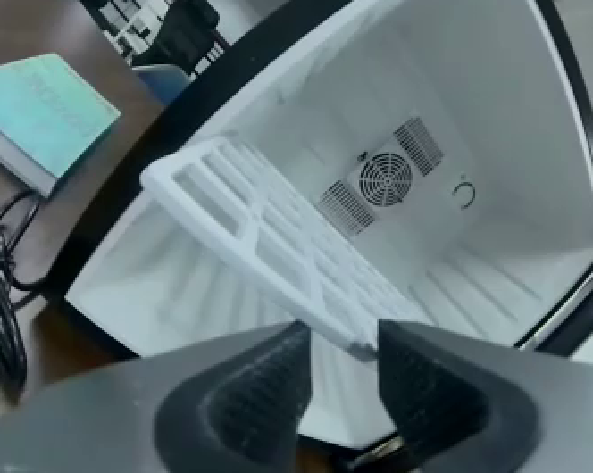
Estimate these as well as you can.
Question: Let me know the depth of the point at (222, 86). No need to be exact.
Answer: Estimated at 13 centimetres.

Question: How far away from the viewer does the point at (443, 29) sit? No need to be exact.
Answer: Approximately 19 centimetres.

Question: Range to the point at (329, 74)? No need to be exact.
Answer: Somewhere near 30 centimetres.

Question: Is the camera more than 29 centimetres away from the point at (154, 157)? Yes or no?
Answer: No

